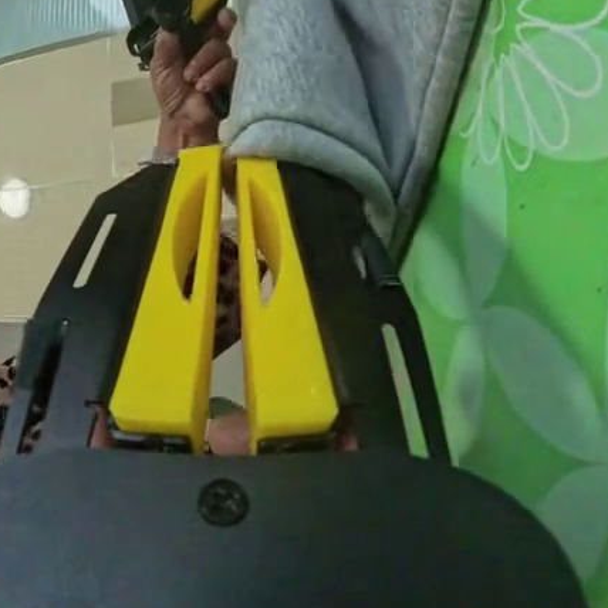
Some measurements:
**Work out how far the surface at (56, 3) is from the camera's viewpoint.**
~1020 millimeters.

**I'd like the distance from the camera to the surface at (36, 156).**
~1179 millimeters.

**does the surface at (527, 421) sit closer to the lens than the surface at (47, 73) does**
Yes.

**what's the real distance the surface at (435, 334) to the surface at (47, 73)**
~1595 millimeters.

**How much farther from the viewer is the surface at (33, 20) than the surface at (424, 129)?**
~866 millimeters.

